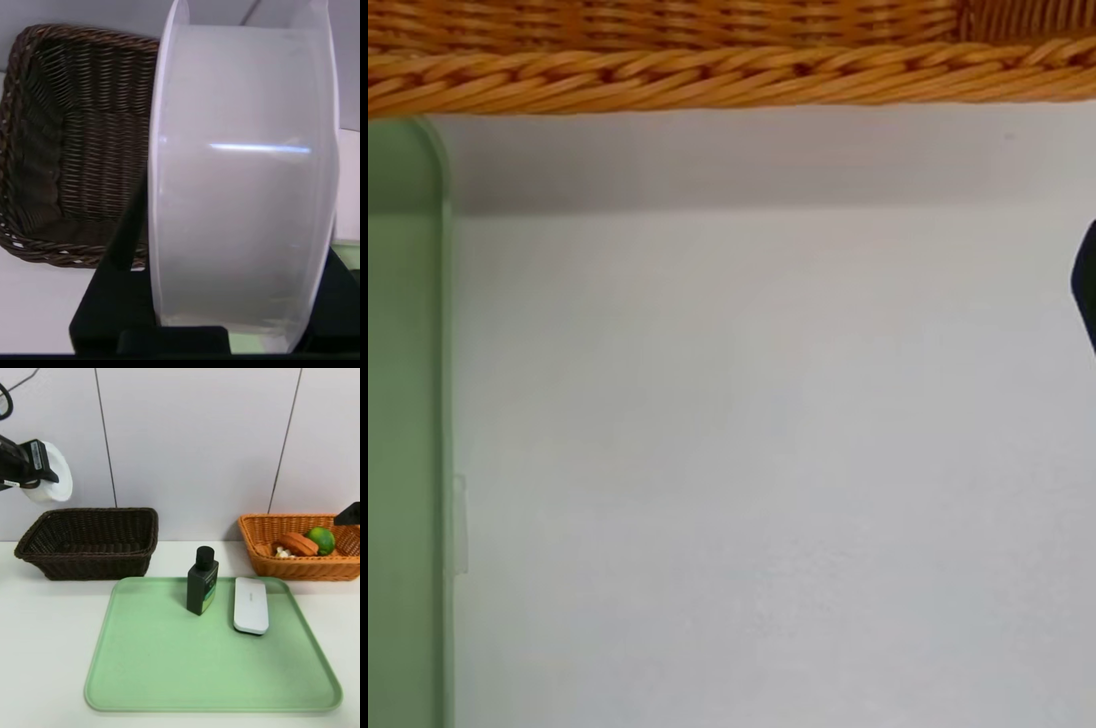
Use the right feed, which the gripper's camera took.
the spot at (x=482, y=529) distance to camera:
13in
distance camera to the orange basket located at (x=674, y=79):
10in
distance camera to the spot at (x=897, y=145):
14in
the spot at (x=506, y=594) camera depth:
13in
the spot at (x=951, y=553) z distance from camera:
14in
